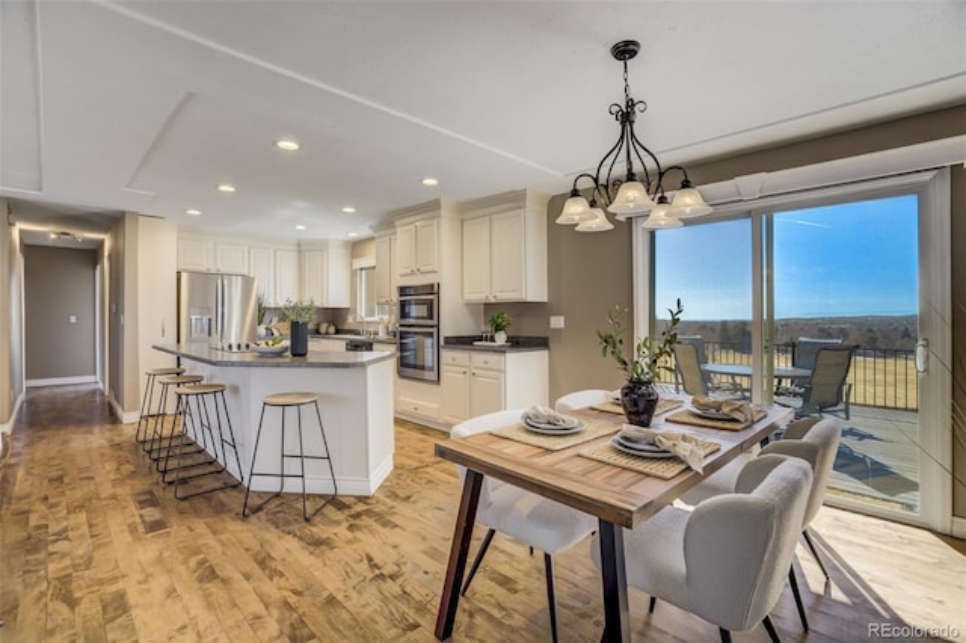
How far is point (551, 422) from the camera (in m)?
1.901
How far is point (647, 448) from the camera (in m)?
1.574
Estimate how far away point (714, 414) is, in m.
2.121
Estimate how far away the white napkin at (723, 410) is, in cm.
217.4
